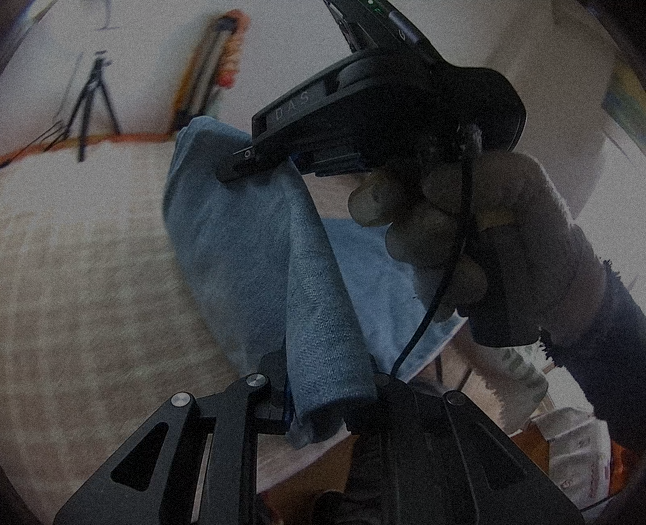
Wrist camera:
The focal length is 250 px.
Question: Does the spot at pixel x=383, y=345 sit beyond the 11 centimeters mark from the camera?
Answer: yes

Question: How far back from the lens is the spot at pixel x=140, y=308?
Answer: 17.9 centimeters

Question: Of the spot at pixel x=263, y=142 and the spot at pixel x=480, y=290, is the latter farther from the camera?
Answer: no

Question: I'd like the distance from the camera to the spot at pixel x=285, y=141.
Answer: 10.3 centimeters

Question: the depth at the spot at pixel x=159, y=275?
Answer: 21.4 centimeters

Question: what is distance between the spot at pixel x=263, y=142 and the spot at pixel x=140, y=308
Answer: 18.6 centimeters

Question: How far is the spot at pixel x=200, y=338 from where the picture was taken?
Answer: 19.5 centimeters

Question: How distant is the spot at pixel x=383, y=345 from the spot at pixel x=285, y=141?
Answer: 25.0 centimeters

